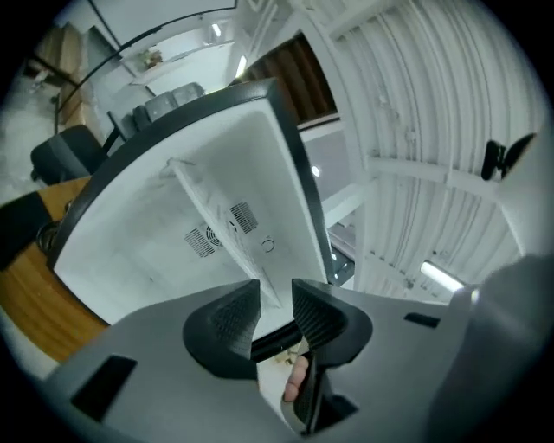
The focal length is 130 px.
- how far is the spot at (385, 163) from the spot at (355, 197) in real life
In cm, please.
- 56.1 cm
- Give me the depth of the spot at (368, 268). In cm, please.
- 260.6 cm
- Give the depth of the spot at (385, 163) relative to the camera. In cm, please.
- 121.7 cm
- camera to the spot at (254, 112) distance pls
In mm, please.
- 105 mm
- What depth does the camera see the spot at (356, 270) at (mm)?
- 2747 mm
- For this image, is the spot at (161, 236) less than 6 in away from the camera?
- nope
